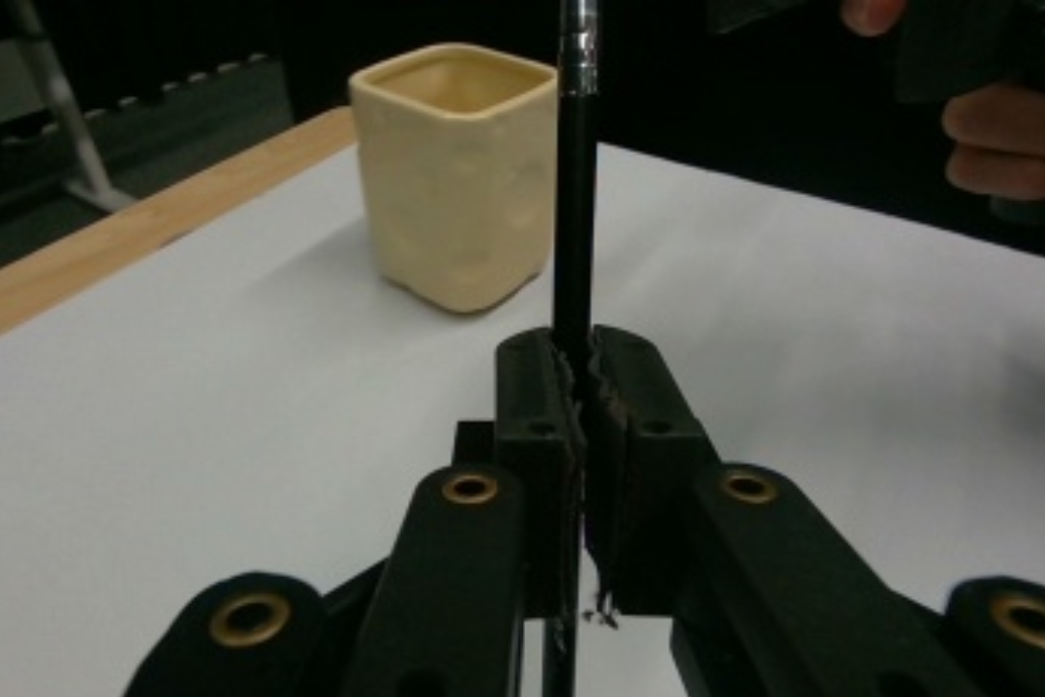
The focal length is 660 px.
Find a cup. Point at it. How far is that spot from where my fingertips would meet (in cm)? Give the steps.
Where the fingertips would meet: at (565, 408), depth: about 11.4 cm
Cup: at (461, 150), depth: about 28.7 cm
Ahead = object depth - fingertip depth = 28.7 - 11.4 = 17.3 cm
Right of the fingertips: about -3.0 cm
Down from the fingertips: about -10.1 cm
Total distance = sqrt(ahead^2 + right^2 + down^2) = sqrt(17.3^2 + (-3.0)^2 + (-10.1)^2) = 20.3 cm
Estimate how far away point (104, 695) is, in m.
0.208
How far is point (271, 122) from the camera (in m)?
2.063
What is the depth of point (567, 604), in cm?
8.4
